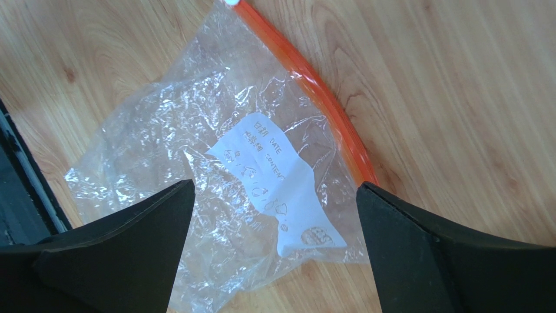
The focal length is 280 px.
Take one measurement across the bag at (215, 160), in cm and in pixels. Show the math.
Actual size ≈ 24.1 cm
Edge pixels: (141, 88), (317, 259)
Apparent size = √((317 − 141)² + (259 − 88)²) = 245 px
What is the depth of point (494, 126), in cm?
20.3
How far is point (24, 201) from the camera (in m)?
0.36
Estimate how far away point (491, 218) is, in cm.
21.4
